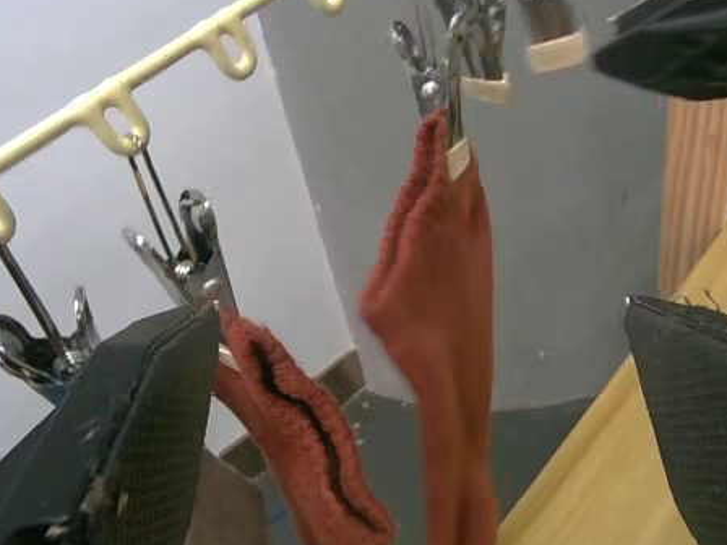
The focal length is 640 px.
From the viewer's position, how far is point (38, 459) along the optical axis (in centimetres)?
6.3

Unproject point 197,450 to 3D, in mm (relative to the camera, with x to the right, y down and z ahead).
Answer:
(-23, 25, 89)

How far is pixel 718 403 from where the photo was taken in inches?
3.01

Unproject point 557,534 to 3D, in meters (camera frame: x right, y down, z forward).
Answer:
(0.093, 0.126, 0.305)

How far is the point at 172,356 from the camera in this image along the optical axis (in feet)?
0.263

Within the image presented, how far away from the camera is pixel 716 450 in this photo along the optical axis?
0.253 feet

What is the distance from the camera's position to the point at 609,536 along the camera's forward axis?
0.299m

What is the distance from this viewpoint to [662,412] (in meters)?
0.093

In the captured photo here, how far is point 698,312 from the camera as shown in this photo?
0.295 feet

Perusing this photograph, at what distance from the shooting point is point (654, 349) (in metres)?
0.095

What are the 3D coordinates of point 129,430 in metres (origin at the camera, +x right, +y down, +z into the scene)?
(-0.024, 0.016, 0.066)

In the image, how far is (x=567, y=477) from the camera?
0.329m
